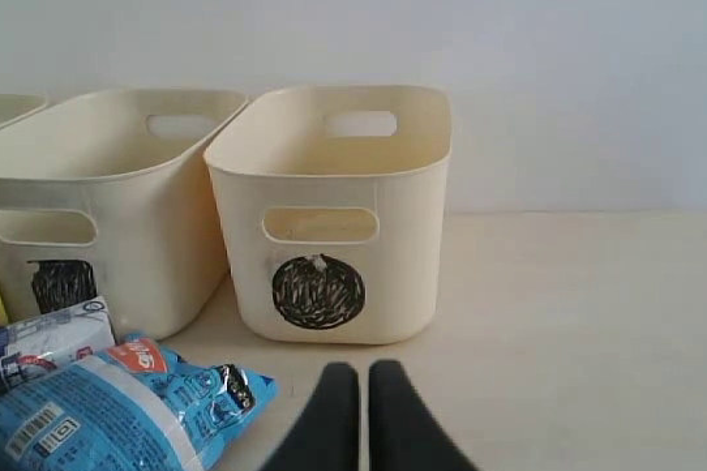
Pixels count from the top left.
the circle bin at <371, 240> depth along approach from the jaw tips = 304 mm
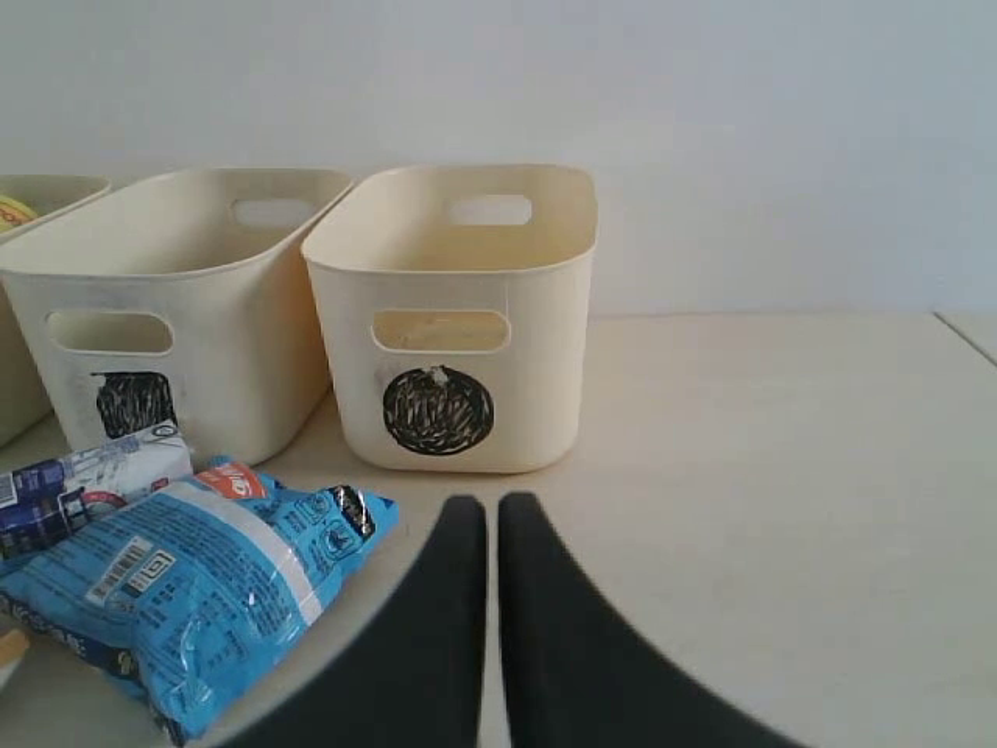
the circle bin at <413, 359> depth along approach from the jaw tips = 313 mm
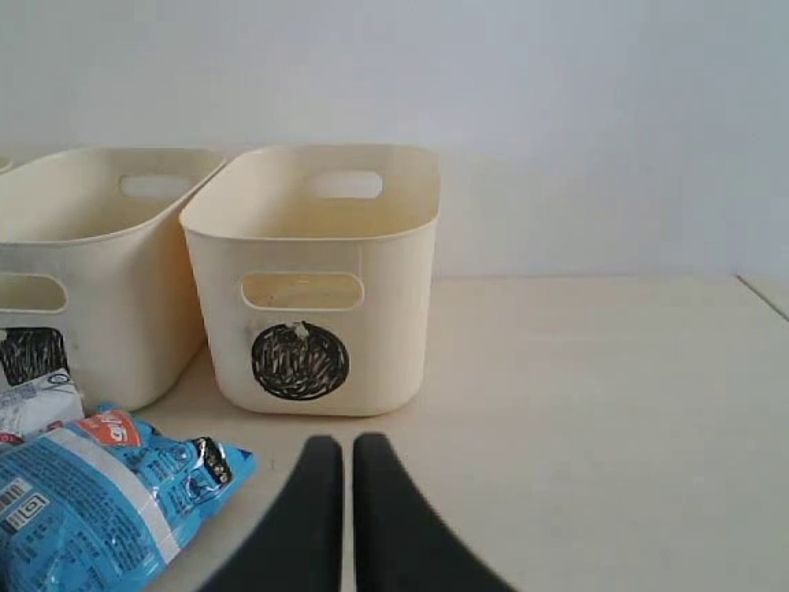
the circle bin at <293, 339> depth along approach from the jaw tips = 314 mm
